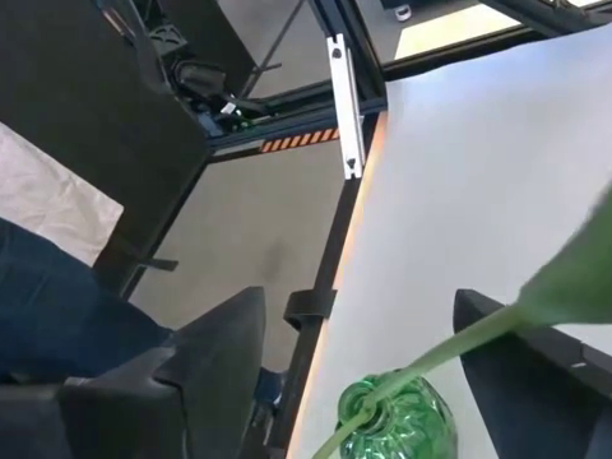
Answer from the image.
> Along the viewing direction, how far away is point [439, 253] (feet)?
1.1 ft
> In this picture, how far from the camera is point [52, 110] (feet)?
6.0 ft
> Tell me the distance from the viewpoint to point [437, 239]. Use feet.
1.1 ft
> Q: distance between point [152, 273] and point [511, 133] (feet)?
6.7 ft
